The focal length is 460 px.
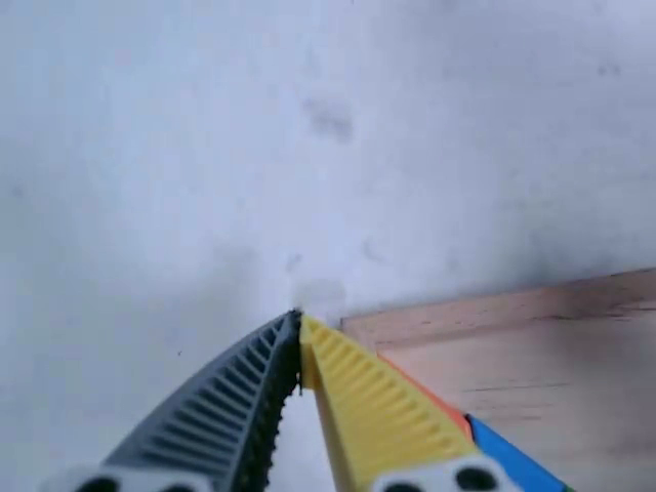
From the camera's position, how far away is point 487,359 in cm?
15.6

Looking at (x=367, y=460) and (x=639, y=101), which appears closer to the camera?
(x=367, y=460)

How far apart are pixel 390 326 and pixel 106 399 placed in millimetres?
106

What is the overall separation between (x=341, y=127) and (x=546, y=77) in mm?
74

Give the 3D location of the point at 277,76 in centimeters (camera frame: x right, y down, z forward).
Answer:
(-1.9, -6.6, 17.6)

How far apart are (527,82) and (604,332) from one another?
3.54 inches

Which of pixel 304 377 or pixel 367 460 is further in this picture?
pixel 304 377

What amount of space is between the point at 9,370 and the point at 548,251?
0.656 ft

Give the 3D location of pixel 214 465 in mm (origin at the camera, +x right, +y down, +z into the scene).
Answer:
(-19, 37, 79)

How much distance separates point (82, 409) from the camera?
0.169 metres

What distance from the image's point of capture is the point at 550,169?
0.161 metres

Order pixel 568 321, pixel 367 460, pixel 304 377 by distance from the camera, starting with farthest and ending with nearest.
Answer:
pixel 568 321 → pixel 304 377 → pixel 367 460

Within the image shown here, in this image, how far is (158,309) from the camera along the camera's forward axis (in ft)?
0.558

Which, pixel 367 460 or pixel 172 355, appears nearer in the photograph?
pixel 367 460

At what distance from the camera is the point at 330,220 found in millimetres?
167

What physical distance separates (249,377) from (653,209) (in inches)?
5.64

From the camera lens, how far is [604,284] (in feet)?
0.507

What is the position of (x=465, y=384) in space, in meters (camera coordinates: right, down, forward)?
(0.046, 0.045, 0.156)

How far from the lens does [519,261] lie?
0.158 meters

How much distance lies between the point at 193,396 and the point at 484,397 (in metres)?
0.101

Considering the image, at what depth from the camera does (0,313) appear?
0.177 m

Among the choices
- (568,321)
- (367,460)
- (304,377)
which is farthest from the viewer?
(568,321)

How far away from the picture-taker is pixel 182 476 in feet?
0.244
